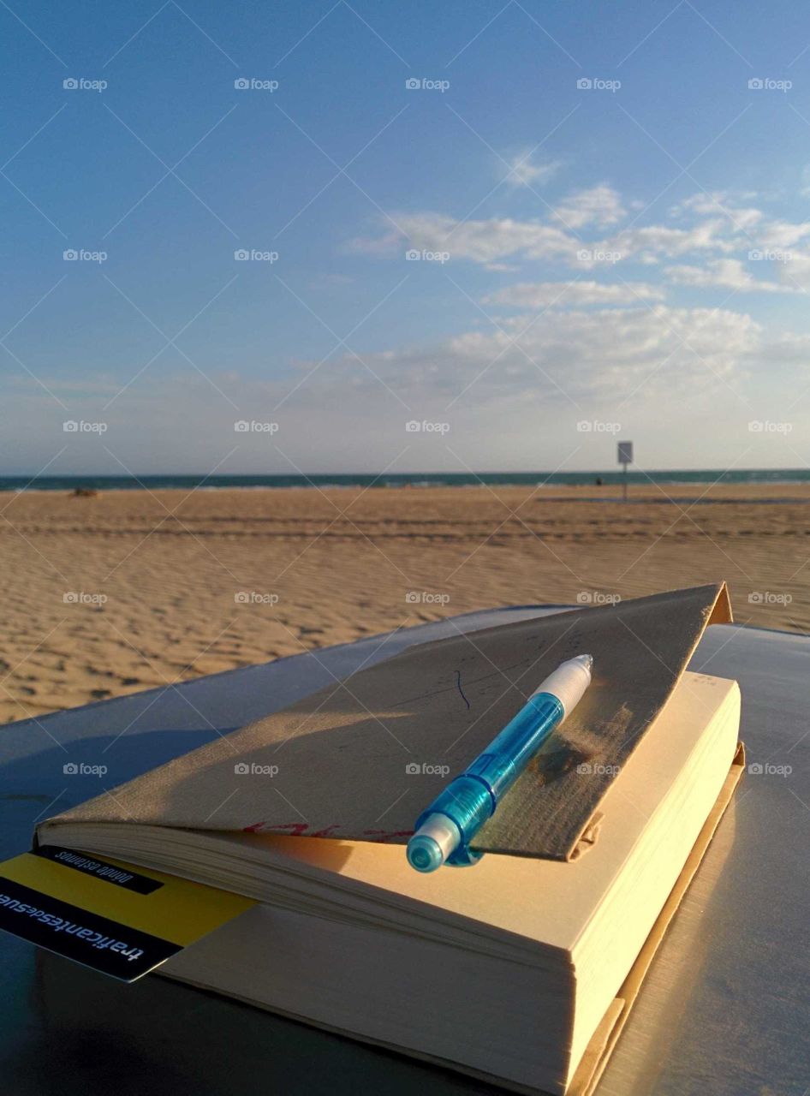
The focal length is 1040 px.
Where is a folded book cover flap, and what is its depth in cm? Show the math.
Position in the image: (433, 736)
Endpoints: (44, 824), (729, 616)
Span in the image = sqrt((729 - 44)**2 + (824 - 616)**2) = 716 px
Physical span ~ 21.5 cm
Distance from the camera = focal length * physical span / span in the image = 1040 * 21.5 / 716 = 31.2 cm
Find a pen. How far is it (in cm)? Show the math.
Position in the image: (494, 771)
Endpoints: (418, 869), (589, 654)
Span in the image = sqrt((589 - 418)**2 + (869 - 654)**2) = 275 px
Physical span ~ 7.0 cm
Distance from the camera = focal length * physical span / span in the image = 1040 * 7.0 / 275 = 26.5 cm
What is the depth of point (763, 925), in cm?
29.8
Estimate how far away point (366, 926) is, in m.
0.249
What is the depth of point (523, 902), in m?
0.247
